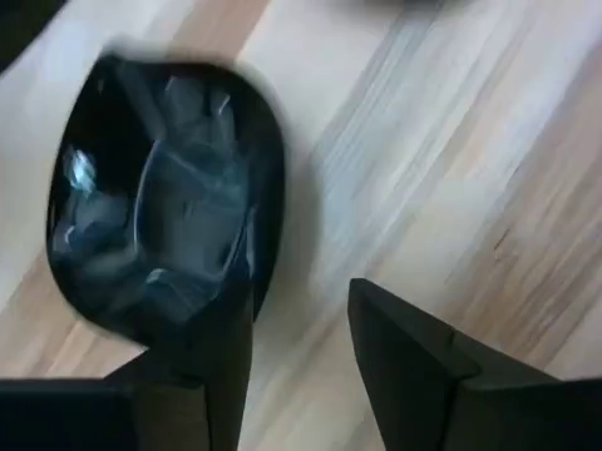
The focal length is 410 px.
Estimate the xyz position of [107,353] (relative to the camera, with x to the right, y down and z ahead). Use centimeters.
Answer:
(-8.2, 5.4, 16.4)

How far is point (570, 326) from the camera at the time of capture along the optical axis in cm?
12.0

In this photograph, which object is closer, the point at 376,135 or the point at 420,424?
the point at 420,424

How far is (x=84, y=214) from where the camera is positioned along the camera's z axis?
0.137 meters

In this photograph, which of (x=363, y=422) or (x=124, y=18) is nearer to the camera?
(x=363, y=422)

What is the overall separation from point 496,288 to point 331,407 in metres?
0.065

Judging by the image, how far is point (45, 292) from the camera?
0.177m

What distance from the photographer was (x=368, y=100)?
142 mm

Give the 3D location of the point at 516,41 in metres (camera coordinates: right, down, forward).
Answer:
(0.066, -0.056, 0.130)

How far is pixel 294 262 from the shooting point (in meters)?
0.145

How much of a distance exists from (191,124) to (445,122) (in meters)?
0.082

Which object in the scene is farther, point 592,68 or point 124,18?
point 124,18

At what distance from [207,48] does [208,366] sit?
0.141 m

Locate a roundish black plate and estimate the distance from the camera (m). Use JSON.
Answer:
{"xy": [163, 226], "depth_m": 0.131}

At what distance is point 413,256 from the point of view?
133 mm

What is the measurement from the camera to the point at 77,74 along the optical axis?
182mm

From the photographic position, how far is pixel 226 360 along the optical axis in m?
0.068

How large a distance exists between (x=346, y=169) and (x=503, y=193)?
0.159 ft
